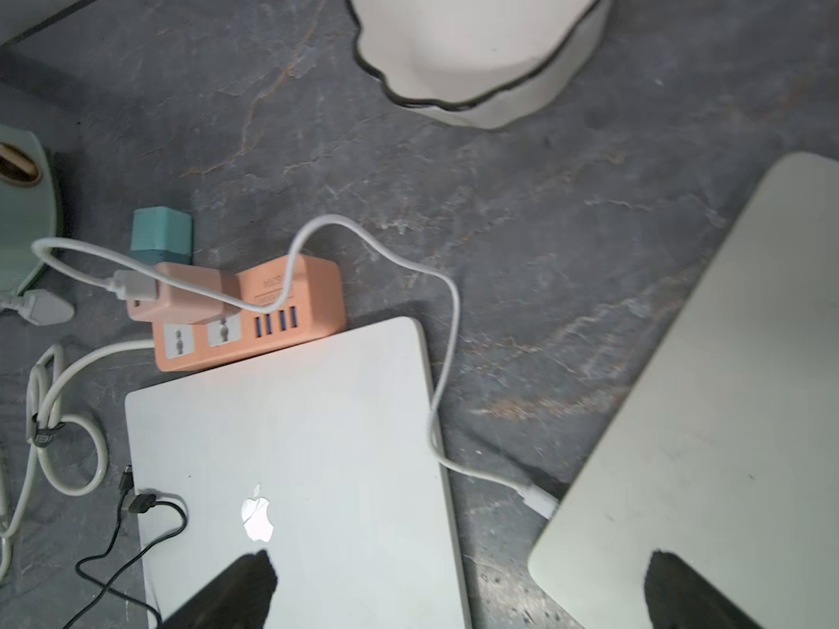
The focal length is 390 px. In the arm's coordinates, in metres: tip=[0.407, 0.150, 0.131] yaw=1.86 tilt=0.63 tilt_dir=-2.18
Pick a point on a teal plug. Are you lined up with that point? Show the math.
Teal plug: at (162, 227)
Where the gripper would land if lowered vertically: (558, 457)
Gap right in the image ≈ -0.298 m
Gap up in the image ≈ 0.140 m
Image right, in the arm's axes = (cos(yaw), sin(yaw)) = (cos(1.86), sin(1.86)) = (-0.285, 0.958)
Image up, in the arm's axes = (-sin(yaw), cos(yaw)) = (-0.958, -0.285)
Move = gap right × image right + gap up × image up = -0.298 × (-0.285, 0.958) + 0.140 × (-0.958, -0.285) = (-0.049, -0.325) m
Goal = tip + move = (0.407, 0.150) + (-0.049, -0.325) = (0.358, -0.175) m
Distance to move = √((-0.049)² + (-0.325)²) = 0.329 m
Lined up (within 0.02 m)? 0.329 ≥ 0.02, so no
